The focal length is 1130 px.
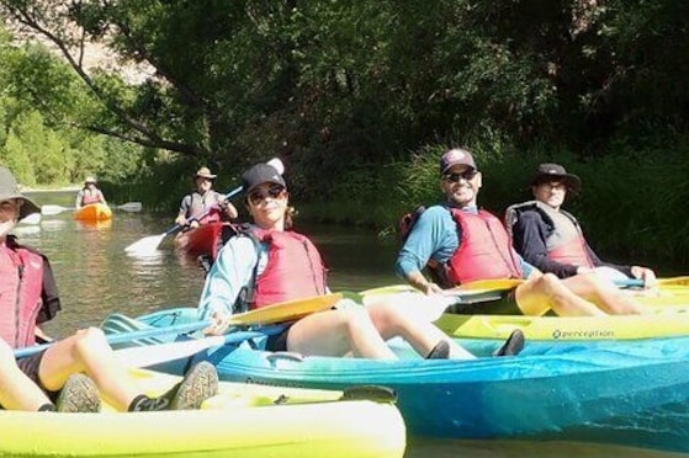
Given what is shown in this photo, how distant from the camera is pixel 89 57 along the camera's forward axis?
3149cm

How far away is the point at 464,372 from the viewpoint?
440 cm

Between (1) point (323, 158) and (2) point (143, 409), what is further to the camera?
(1) point (323, 158)

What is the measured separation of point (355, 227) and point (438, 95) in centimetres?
370

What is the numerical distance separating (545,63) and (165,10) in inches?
483

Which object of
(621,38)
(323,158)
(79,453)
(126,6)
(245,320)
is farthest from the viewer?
(126,6)

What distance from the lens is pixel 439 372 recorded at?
4423 mm

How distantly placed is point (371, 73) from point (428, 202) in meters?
3.81

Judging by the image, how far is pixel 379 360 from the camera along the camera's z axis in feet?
14.9

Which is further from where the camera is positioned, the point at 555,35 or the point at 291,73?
the point at 291,73

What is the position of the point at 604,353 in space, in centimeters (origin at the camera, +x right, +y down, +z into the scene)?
(98, 47, 427)

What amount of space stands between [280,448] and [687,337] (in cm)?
187

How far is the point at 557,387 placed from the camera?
14.0ft

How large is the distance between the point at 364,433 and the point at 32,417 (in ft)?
3.68

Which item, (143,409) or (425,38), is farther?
(425,38)

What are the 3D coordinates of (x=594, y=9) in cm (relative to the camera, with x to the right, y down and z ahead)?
(284, -249, 1275)

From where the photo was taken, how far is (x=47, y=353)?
389 centimetres

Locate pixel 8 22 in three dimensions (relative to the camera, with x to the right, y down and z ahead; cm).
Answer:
(-839, -514, 2778)

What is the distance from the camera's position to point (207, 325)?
477 cm

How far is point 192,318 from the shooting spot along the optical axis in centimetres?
616

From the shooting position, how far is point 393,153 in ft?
58.9

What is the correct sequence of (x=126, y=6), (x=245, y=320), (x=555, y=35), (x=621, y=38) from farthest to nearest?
1. (x=126, y=6)
2. (x=555, y=35)
3. (x=621, y=38)
4. (x=245, y=320)

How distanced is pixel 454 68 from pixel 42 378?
10.6 meters
